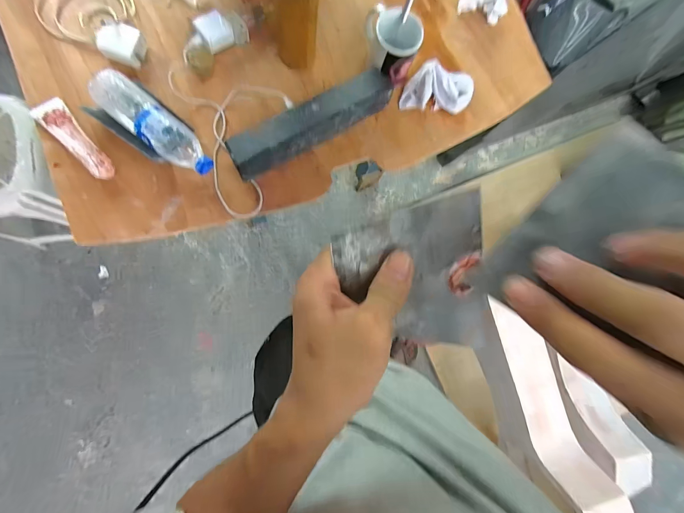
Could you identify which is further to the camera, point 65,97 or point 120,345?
point 120,345

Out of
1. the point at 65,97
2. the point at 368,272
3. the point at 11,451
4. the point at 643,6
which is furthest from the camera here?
the point at 11,451

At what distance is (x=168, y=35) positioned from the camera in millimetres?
564

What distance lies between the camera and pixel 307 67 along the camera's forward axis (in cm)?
58.4

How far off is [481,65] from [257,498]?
78.8cm

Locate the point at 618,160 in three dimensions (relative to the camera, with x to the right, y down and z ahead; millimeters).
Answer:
(129, -45, 146)

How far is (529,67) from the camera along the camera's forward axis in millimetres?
656

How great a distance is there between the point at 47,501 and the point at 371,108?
1716 millimetres

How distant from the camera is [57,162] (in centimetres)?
51.3

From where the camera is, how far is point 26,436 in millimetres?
1108

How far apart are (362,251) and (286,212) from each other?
1.112 meters

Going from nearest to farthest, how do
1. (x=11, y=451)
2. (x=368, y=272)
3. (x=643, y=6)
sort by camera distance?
1. (x=368, y=272)
2. (x=643, y=6)
3. (x=11, y=451)

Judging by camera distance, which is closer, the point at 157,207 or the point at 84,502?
the point at 157,207

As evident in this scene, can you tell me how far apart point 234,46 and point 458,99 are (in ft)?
1.401

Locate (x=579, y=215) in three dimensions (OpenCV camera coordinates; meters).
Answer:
(0.119, -0.020, 0.156)

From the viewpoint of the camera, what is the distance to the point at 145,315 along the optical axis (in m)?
1.188

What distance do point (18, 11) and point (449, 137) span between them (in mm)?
787

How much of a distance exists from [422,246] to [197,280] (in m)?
1.195

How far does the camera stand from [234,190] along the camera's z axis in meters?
0.551

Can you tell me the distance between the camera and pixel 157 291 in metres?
1.200

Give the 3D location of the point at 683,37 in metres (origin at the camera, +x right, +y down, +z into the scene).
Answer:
(1.149, -0.737, 1.055)

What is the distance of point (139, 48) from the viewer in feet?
1.764

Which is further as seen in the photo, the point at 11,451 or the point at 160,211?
the point at 11,451
